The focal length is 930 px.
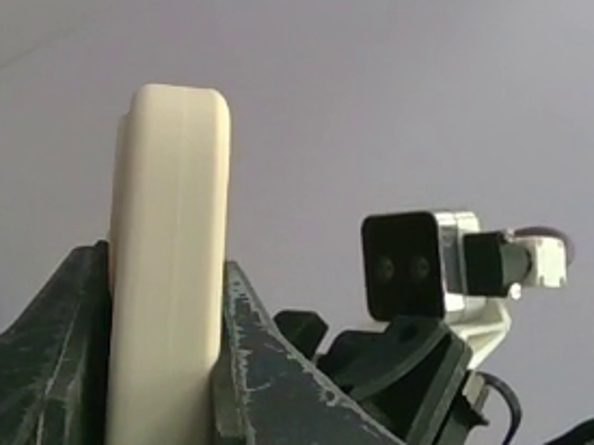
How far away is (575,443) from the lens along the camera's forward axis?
0.358 meters

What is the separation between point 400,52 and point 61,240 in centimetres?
37.7

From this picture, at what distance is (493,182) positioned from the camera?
837 mm

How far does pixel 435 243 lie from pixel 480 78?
54.5cm

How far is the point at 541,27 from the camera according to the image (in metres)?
0.853

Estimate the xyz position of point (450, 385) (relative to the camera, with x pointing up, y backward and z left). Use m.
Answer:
(-0.049, -0.298, -0.046)

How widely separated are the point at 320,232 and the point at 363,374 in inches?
22.52

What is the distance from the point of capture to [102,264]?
128 mm

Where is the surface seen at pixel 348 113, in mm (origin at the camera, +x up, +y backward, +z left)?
(104, -875, -47)

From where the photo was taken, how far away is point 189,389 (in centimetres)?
10.1

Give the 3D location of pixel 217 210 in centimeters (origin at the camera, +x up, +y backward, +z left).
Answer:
(0.2, -10.7, 0.9)

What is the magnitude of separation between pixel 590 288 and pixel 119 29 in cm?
51.6

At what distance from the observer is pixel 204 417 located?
0.280 feet

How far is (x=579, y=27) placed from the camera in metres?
0.846

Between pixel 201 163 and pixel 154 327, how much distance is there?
0.020 meters

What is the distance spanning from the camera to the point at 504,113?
33.26 inches

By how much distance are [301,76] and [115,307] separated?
802 mm

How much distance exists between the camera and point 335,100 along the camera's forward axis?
2.888 feet
